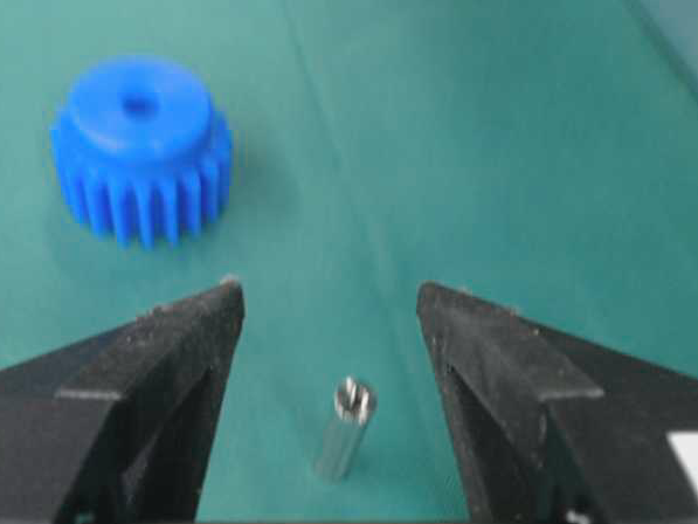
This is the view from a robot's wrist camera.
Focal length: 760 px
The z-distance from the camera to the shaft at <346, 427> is 21.1cm.
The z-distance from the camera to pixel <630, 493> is 6.8cm.
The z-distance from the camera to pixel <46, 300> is 26.5cm.
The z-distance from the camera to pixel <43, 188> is 29.5cm.
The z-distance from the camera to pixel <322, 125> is 34.2cm.
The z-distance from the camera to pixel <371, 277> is 29.4cm.
